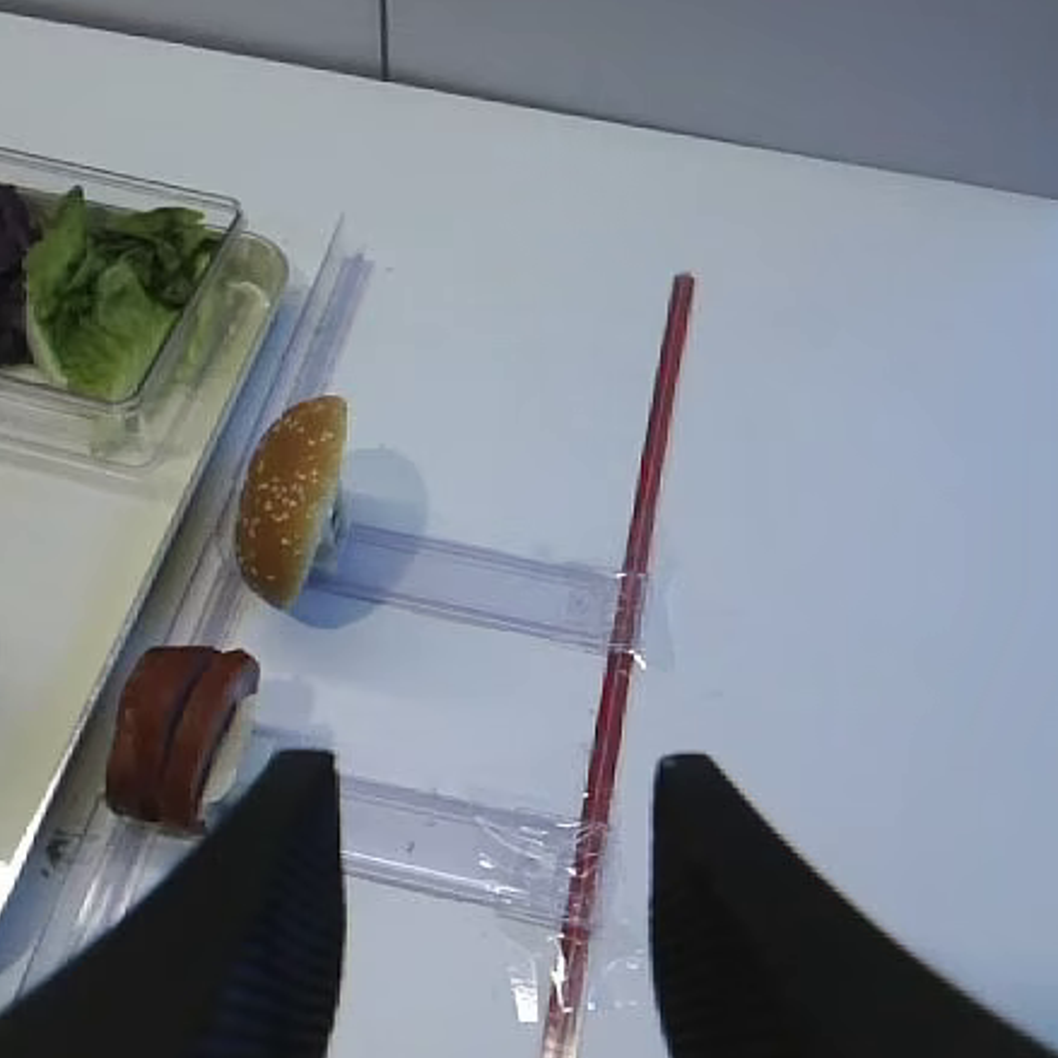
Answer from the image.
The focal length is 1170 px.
Is the twin sesame bun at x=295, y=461 lost if only the right half of the frame is kept?
yes
In a per-half count of items, which half's total, right or left, does the twin sesame bun not add to?
right
